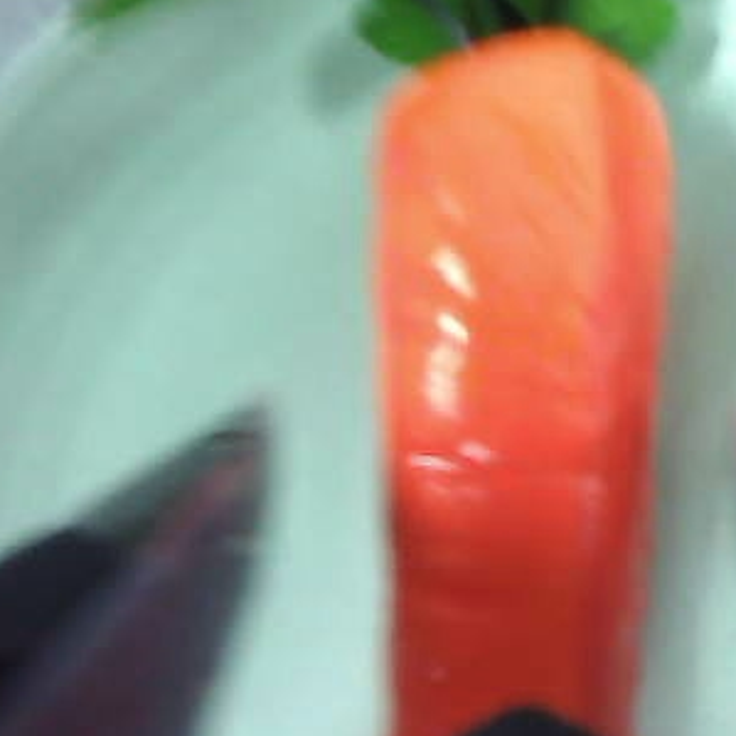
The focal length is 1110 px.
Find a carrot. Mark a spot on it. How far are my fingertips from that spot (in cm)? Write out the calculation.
Where the fingertips would meet: at (508, 424), depth ≈ 13.4 cm
Carrot: at (525, 151), depth ≈ 12.6 cm
Ahead = object depth - fingertip depth = 12.6 - 13.4 = -0.8 cm
Right of the fingertips ≈ 0.2 cm
Down from the fingertips ≈ -3.3 cm
Straight-line distance = sqrt(ahead^2 + right^2 + down^2) = sqrt((-0.8)^2 + 0.2^2 + (-3.3)^2) = 3.4 cm
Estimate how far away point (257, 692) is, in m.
0.151
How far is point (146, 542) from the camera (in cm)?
9.5
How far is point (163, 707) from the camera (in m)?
0.101
